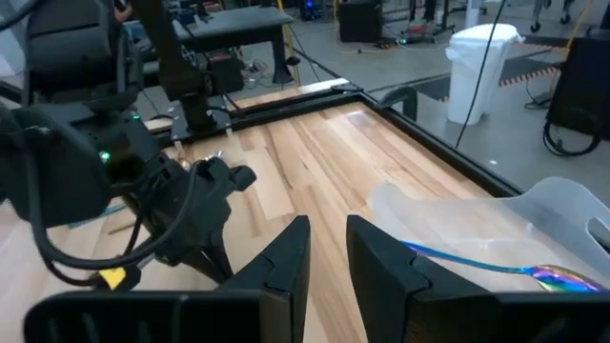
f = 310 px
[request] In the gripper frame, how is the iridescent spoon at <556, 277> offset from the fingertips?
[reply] right: 201mm, down: 115mm, forward: 113mm
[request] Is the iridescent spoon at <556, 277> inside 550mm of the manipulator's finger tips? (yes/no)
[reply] yes
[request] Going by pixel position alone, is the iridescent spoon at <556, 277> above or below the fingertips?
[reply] below
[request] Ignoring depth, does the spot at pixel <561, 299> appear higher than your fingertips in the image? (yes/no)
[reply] no
